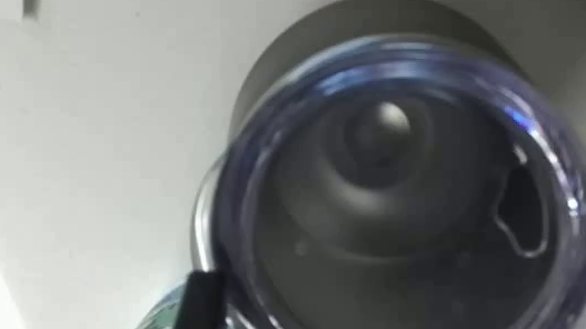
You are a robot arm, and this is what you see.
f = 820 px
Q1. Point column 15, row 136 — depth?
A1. 29.1 cm

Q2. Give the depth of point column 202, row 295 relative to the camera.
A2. 14.3 cm

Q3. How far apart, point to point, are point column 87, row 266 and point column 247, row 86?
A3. 9.3 cm

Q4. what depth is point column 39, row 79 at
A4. 28.5 cm

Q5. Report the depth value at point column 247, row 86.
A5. 27.8 cm

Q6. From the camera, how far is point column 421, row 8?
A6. 26.8 cm

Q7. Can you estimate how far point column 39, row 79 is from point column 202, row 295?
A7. 16.8 cm

